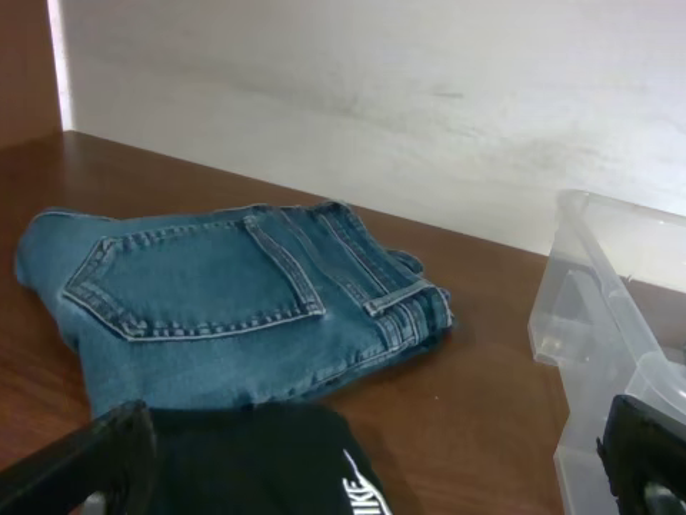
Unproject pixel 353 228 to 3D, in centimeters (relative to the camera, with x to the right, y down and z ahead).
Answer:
(1.2, -2.9, 46.5)

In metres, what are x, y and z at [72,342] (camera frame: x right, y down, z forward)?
(-0.165, 0.052, 0.298)

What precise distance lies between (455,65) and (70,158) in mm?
502

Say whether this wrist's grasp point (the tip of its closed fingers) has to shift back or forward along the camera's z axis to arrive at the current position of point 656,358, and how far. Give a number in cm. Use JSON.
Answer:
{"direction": "forward", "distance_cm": 10.0}

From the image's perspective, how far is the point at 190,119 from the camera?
0.657 metres

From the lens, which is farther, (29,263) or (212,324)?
(29,263)

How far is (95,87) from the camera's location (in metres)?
0.676

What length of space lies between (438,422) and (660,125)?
0.435m

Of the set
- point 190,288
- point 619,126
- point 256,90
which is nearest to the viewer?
point 190,288

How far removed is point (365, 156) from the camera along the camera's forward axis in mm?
611

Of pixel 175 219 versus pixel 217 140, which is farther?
pixel 217 140

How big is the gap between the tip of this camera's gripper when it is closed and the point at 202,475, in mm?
178

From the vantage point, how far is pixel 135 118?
68.0 centimetres

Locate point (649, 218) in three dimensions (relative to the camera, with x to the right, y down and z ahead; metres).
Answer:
(0.264, -0.034, 0.375)

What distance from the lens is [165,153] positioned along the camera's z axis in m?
0.692

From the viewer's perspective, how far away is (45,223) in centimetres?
38.3

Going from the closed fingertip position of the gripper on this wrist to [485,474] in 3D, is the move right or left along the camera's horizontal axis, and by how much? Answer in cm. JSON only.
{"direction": "right", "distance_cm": 8.5}

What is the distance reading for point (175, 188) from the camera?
1.965 ft

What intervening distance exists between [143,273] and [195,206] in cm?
24.9

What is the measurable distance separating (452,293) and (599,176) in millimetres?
247

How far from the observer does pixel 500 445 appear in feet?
1.038

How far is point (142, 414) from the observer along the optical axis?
0.312ft

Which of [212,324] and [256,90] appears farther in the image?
[256,90]

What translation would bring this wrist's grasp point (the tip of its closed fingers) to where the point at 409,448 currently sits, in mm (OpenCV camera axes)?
(37, 93, 210)

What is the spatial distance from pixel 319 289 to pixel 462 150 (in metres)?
0.318

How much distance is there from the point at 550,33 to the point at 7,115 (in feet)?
2.197

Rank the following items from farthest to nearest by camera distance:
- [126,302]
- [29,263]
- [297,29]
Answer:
1. [297,29]
2. [29,263]
3. [126,302]
